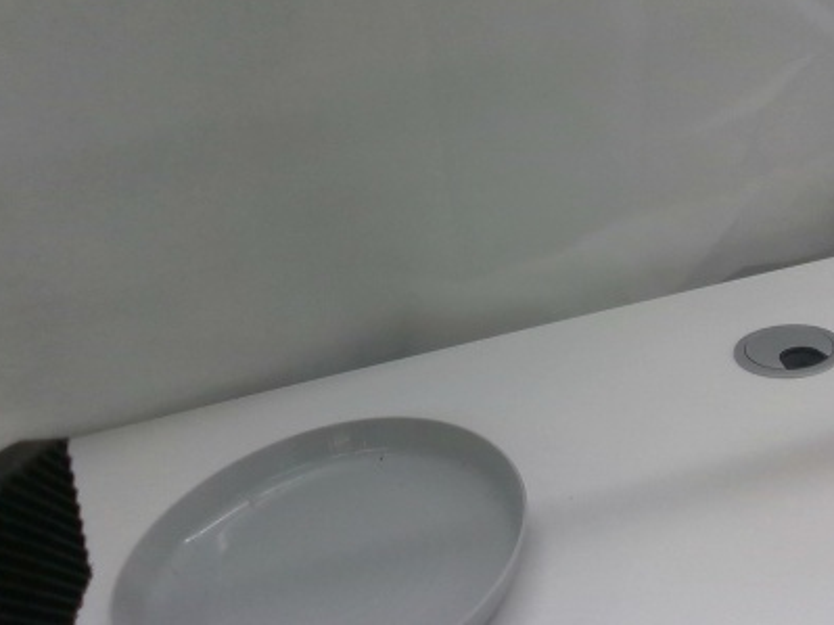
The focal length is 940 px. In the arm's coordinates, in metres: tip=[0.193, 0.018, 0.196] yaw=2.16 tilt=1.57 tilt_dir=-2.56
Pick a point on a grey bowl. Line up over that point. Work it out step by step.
Grey bowl: pixel (327, 521)
Going straight down, the gripper lands: below the picture
Gap right in the picture ~ -0.093 m
Gap up in the picture ~ 0.285 m
Picture right, in the arm's axes = (cos(yaw), sin(yaw)) = (cos(2.16), sin(2.16)) = (-0.556, 0.831)
Picture up, in the arm's axes = (-sin(yaw), cos(yaw)) = (-0.831, -0.556)
Move = gap right * picture right + gap up * picture up = -0.093 * (-0.556, 0.831) + 0.285 * (-0.831, -0.556) = (-0.185, -0.236) m
New position = tip + move = (0.193, 0.018) + (-0.185, -0.236) = (0.008, -0.218) m
Distance to move = sqrt((-0.185)**2 + (-0.236)**2) = 0.300 m
Lined up before the move (within 0.02 m)? 0.300 >= 0.02, so no
